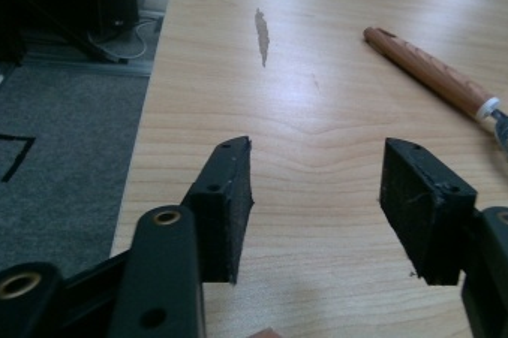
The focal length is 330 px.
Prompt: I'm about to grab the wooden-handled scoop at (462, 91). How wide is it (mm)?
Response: 20 mm.

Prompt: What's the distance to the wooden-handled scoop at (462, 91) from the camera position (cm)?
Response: 22.6 cm.

